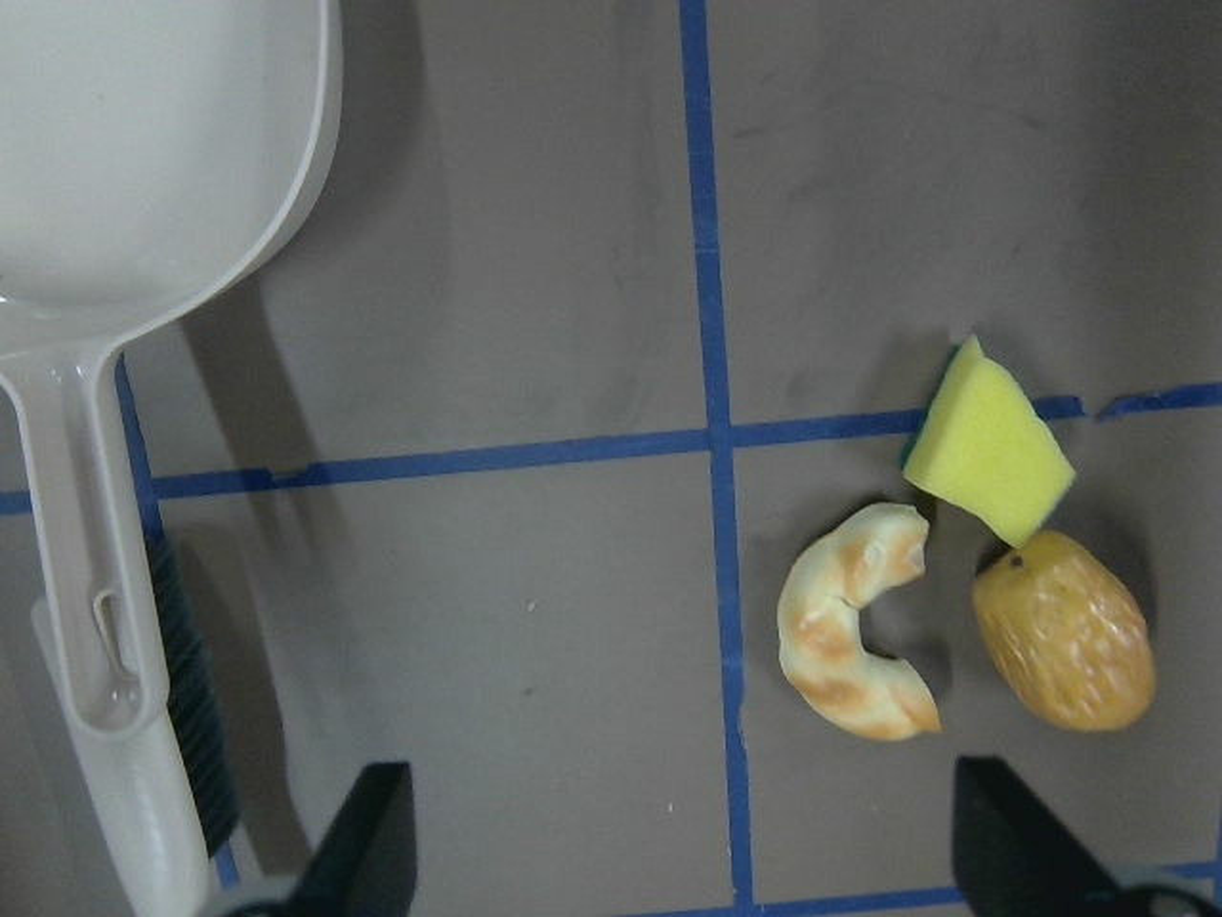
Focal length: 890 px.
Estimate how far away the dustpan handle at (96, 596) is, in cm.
29.9
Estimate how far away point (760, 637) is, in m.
0.397
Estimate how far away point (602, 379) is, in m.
0.364
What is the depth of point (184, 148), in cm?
33.6
